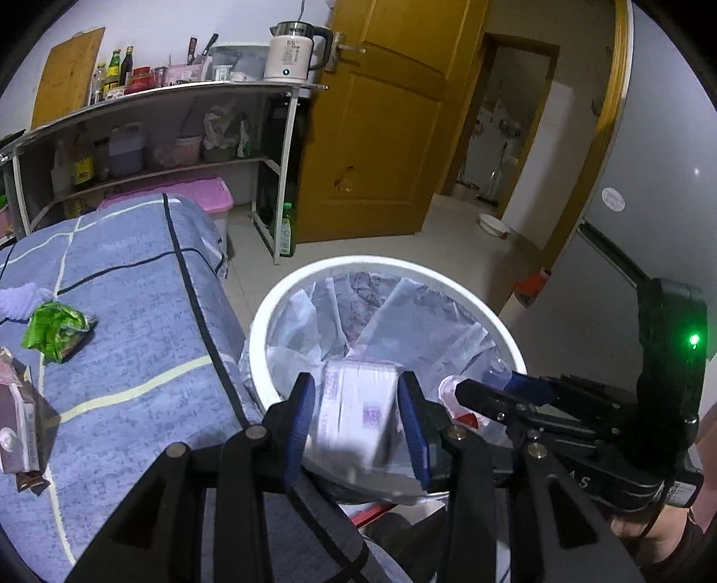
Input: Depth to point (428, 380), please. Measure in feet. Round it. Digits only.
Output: 1
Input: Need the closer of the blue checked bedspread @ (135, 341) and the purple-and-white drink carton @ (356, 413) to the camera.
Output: purple-and-white drink carton
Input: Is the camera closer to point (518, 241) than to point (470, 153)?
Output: Yes
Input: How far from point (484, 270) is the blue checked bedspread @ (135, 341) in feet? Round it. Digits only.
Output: 6
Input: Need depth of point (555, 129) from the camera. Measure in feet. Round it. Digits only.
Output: 5
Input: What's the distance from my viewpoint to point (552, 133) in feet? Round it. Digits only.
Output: 5
